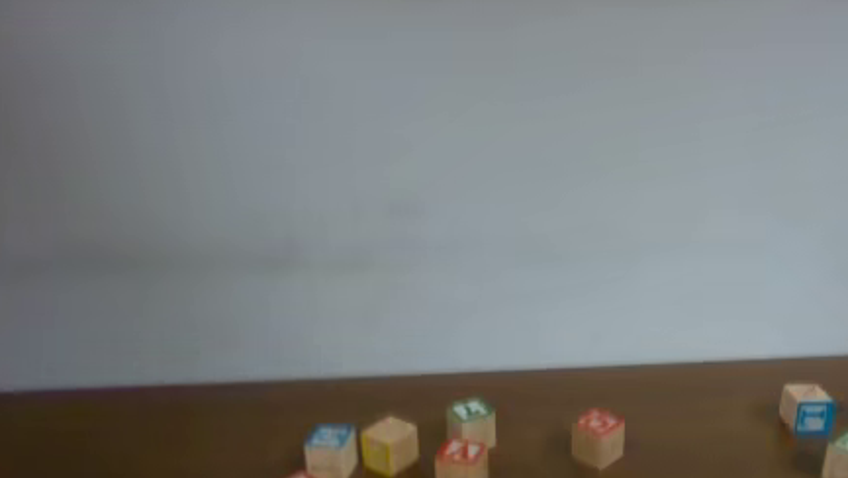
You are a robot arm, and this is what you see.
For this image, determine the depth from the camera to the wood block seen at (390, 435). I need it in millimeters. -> I'd estimate 483 mm.
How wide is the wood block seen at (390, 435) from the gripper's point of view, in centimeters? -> About 4.1 cm, judging by the image.
